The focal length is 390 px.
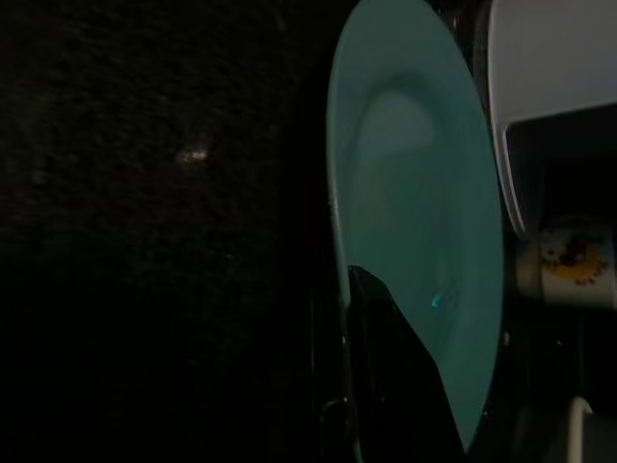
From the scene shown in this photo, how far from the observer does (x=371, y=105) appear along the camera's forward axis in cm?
13.6

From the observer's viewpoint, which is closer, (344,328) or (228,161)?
(344,328)

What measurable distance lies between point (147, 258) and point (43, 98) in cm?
3.7

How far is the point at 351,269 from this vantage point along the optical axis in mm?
92

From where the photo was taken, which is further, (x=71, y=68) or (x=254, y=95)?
(x=254, y=95)

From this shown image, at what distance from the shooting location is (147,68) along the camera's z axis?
3.44 inches

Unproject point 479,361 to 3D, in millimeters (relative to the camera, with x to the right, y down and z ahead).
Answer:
(90, 72, 208)

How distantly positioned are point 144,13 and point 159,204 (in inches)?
1.68

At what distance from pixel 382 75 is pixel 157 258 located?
97 mm

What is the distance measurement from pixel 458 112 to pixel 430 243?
0.073m

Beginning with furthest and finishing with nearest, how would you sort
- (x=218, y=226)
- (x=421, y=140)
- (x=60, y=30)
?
(x=421, y=140)
(x=218, y=226)
(x=60, y=30)

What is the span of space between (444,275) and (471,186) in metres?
0.056

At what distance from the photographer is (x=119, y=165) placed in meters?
0.083

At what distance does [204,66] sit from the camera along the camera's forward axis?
99 millimetres

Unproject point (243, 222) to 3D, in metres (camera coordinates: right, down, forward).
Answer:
(-0.018, -0.001, 0.107)

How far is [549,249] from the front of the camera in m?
0.358

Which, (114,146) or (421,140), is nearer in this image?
(114,146)

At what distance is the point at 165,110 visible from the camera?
9.1 cm

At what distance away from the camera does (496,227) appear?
0.771ft

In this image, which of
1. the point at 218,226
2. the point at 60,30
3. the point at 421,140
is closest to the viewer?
the point at 60,30

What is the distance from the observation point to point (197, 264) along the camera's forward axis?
9.5cm

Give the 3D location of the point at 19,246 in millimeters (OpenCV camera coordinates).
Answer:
(-53, 4, 71)

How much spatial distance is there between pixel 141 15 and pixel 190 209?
44 millimetres
